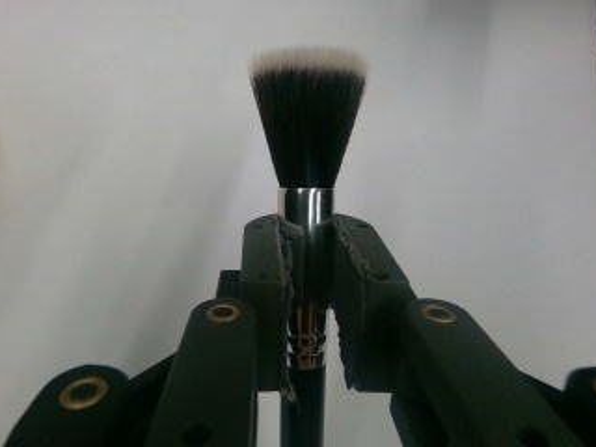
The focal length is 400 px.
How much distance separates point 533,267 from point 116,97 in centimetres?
23.1

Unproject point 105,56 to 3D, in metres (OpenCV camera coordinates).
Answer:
(-0.111, -0.096, 0.223)

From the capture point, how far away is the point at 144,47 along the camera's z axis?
0.751ft

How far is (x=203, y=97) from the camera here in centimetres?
21.9

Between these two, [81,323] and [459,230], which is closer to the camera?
[81,323]

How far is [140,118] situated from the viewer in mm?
209

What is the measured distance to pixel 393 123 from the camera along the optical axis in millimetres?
229

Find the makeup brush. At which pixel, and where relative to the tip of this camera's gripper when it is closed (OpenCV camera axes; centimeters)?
(306, 140), offset (-0.1, -2.3, -3.4)

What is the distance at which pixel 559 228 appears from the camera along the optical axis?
0.21 metres

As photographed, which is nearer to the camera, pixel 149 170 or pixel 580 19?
pixel 149 170

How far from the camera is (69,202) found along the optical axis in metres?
0.18

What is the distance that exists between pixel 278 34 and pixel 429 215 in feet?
0.46

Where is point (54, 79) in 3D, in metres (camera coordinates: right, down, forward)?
(-0.134, -0.080, 0.212)

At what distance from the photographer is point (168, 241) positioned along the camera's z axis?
183 mm

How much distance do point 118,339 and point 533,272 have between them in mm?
194

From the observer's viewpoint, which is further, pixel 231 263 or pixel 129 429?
pixel 231 263

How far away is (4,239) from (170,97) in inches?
4.26

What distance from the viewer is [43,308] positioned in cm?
16.4
